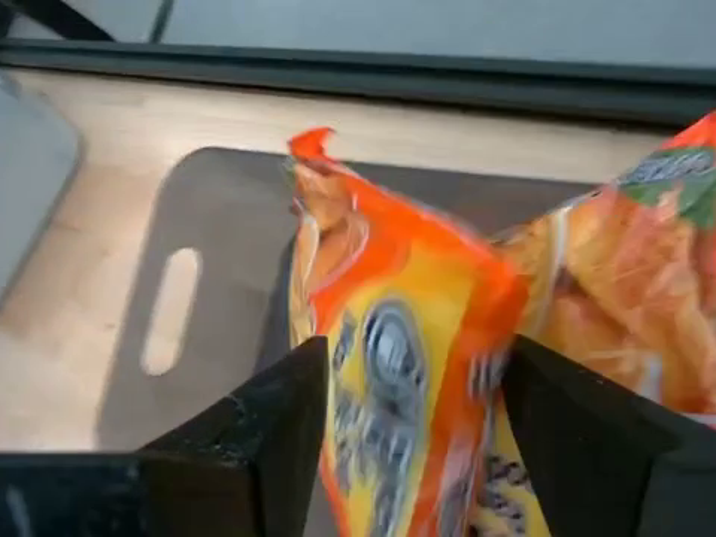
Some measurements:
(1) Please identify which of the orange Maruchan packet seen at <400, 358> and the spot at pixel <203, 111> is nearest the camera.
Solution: The orange Maruchan packet seen at <400, 358> is nearer the lens.
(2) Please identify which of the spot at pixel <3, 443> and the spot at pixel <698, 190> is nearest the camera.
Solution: The spot at pixel <698, 190> is nearer the lens.
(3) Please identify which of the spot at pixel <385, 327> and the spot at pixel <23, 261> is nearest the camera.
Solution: The spot at pixel <385, 327> is nearer the lens.
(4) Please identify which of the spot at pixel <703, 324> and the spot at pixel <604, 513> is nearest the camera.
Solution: The spot at pixel <604, 513> is nearer the lens.
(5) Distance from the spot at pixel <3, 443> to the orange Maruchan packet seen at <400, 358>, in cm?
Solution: roughly 37.7 cm
